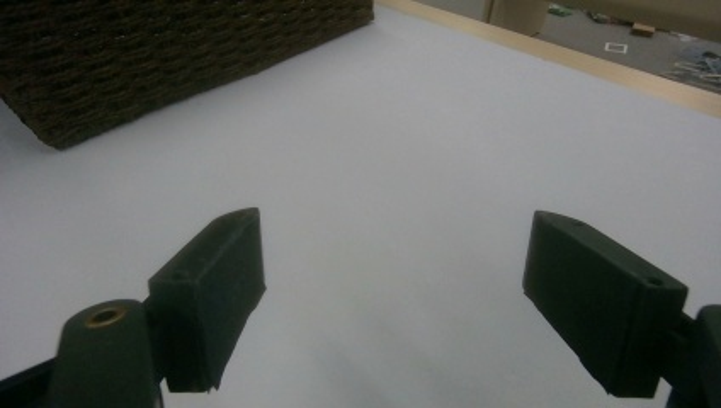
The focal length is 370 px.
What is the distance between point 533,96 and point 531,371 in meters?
0.261

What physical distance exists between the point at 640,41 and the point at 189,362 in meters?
2.557

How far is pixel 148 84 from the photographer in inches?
12.60

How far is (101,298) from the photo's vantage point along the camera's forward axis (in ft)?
0.682

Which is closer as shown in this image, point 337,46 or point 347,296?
point 347,296

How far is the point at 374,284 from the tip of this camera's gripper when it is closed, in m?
0.106

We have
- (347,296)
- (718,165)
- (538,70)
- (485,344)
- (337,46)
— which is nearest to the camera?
(485,344)

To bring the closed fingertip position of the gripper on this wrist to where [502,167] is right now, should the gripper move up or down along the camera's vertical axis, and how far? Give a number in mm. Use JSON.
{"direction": "up", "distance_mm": 34}

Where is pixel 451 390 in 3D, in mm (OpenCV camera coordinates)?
(43, 87, 171)

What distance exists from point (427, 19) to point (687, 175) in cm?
37.0

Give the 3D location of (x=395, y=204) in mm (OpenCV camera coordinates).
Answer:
(24, 1, 253)

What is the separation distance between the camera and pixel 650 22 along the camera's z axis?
1301 millimetres

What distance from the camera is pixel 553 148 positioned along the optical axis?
291 mm

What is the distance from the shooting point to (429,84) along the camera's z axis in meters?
0.364

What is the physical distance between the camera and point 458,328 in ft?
0.629

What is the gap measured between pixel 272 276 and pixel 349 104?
0.614 feet

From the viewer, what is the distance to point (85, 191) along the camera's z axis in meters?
0.267

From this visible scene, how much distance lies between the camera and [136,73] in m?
0.310

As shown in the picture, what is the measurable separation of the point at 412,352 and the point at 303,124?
21.0 cm

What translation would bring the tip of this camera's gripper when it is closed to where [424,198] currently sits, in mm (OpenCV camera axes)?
(36, -11, 145)

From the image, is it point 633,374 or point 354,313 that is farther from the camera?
point 354,313

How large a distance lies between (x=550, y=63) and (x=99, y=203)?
435 mm

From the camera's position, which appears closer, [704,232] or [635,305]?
[635,305]

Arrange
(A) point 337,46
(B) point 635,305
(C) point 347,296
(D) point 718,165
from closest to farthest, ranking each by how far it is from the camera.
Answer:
(B) point 635,305 < (C) point 347,296 < (D) point 718,165 < (A) point 337,46

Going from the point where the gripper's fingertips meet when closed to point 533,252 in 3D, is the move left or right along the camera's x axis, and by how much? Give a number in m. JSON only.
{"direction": "right", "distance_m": 0.038}

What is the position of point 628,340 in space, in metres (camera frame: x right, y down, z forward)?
(0.051, 0.026, 0.070)

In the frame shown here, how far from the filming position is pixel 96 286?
0.213 metres
